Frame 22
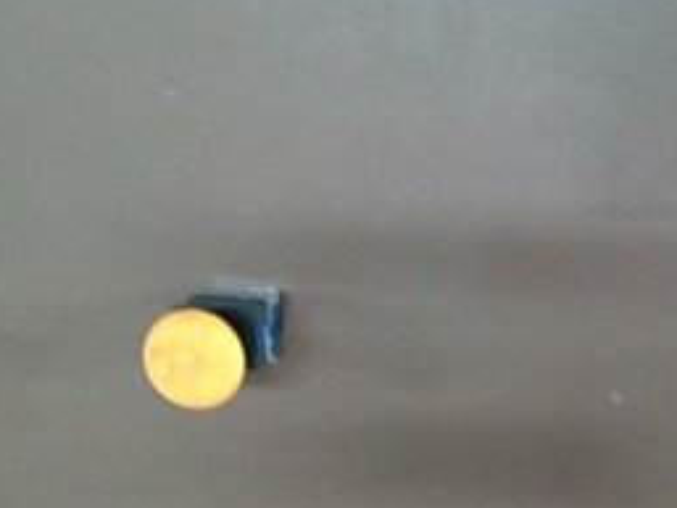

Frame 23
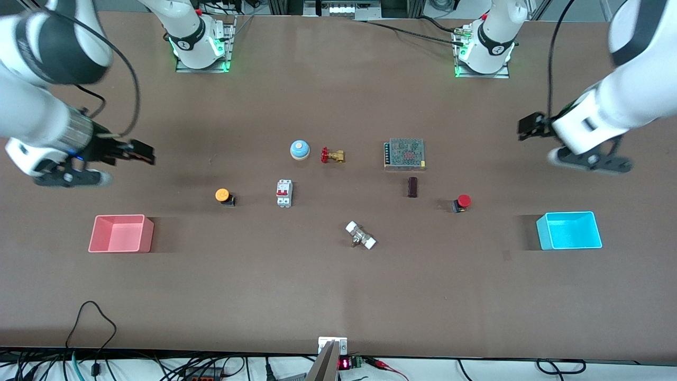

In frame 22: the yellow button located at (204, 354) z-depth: 0.394 m.
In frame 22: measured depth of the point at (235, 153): 0.460 m.
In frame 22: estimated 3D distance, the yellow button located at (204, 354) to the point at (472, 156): 0.144 m.
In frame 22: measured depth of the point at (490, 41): 0.435 m.
